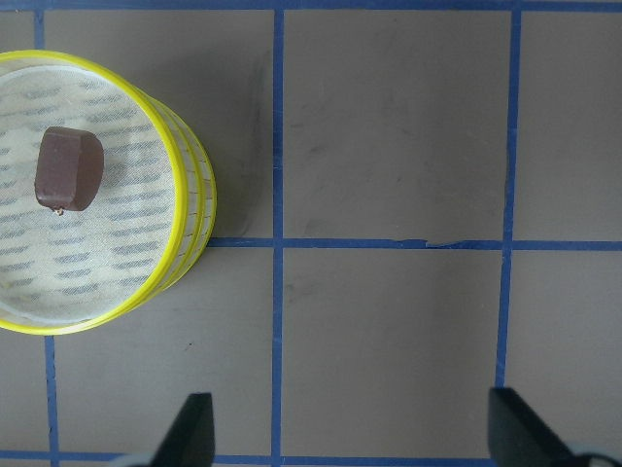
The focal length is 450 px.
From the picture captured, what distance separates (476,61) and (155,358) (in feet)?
1.485

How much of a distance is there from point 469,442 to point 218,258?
1.102 feet

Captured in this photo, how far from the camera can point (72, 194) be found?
34.1 centimetres

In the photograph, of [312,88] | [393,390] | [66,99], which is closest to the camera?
[66,99]

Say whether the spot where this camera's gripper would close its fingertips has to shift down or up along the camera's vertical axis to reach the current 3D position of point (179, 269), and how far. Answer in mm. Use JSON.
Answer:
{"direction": "up", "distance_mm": 28}

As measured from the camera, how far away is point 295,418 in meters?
0.485

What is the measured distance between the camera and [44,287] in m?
0.383

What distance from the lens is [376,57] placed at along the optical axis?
0.448 m

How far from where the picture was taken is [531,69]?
0.447 meters

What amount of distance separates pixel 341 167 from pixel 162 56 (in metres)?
0.211

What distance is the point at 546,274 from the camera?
467mm

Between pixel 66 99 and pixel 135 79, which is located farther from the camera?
pixel 135 79

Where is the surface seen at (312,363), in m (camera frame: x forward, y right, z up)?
(0.479, -0.005, -0.142)

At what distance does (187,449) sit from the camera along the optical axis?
0.115 meters

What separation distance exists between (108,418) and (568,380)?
498mm

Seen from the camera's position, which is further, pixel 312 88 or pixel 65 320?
pixel 312 88

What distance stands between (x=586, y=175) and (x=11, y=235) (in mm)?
543

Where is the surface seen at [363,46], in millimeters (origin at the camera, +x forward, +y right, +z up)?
(447, 47, 183)

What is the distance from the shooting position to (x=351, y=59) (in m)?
0.448

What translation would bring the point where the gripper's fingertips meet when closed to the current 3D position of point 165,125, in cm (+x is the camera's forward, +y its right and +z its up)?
(17.4, -12.3, 13.8)

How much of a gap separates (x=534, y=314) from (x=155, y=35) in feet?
1.584

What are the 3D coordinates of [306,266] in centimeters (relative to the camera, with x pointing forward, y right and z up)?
(46.9, -1.1, -3.7)

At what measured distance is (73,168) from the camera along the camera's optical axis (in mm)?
340

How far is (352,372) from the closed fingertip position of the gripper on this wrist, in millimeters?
334

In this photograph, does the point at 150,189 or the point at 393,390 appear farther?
the point at 393,390

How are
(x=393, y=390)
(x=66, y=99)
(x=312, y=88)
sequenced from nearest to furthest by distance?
(x=66, y=99) → (x=312, y=88) → (x=393, y=390)

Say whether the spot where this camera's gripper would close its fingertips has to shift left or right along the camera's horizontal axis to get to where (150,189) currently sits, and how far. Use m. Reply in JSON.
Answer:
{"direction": "left", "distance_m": 0.151}
